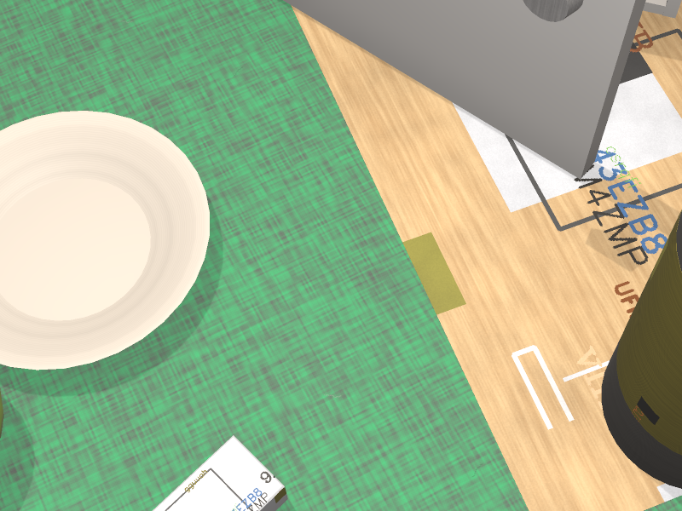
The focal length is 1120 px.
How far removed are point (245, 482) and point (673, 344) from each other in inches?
7.93

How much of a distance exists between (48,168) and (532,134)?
0.864 ft

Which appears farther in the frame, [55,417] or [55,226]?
[55,226]

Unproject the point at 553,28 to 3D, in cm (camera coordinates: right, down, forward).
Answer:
(10.0, -10.7, 52.4)

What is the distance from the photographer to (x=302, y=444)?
1.772 ft

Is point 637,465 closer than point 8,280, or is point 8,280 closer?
point 637,465

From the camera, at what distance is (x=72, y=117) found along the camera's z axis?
0.611 m

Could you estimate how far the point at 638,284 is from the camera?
57.5 cm

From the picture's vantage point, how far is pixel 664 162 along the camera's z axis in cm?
60.9

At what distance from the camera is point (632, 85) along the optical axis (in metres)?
0.634

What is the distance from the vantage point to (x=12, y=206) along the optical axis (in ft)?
1.979

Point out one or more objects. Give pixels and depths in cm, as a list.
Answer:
- plate [92, 236]: 59.3 cm

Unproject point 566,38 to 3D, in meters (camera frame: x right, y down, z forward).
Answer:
(0.106, -0.102, 0.523)

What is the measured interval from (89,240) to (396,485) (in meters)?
0.208

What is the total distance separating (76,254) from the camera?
588mm

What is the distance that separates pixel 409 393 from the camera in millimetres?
551

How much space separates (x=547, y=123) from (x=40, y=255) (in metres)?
0.275

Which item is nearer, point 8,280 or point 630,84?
point 8,280
